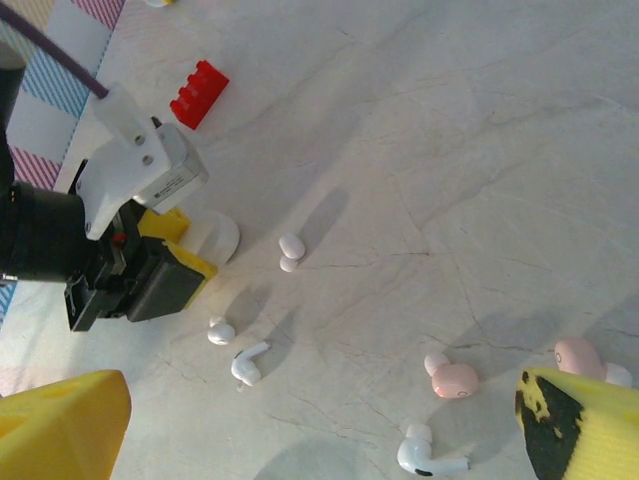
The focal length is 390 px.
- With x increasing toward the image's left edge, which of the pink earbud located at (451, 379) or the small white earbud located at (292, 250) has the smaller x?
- the pink earbud
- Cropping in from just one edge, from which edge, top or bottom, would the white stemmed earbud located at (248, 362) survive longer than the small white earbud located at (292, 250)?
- top
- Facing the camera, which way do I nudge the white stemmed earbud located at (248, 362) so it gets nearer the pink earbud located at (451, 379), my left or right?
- left
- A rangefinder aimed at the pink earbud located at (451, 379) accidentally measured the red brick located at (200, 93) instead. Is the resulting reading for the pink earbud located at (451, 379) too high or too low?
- too high
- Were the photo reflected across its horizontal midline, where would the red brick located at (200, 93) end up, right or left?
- left
